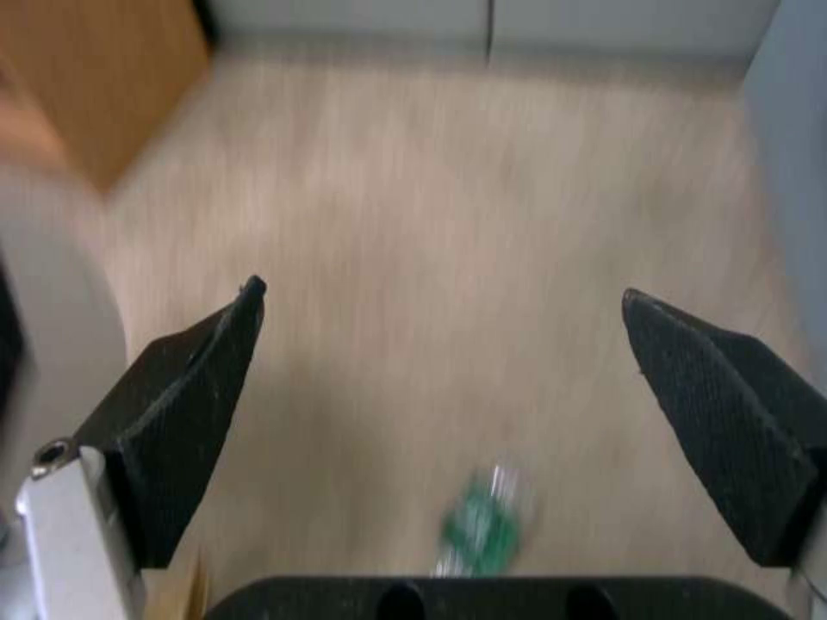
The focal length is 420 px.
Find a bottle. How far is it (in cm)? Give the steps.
Location: (480, 527)
Opposite edges: (444, 516), (522, 528)
Span in the image = sqrt((522 - 444)^2 + (528 - 516)^2) = 79 px
Real span: about 7.2 cm
Depth = focal length * real span / span in the image = 420 * 7.2 / 79 = 38.3 cm
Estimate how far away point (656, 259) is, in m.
0.51
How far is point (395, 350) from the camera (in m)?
0.48
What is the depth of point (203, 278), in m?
0.54
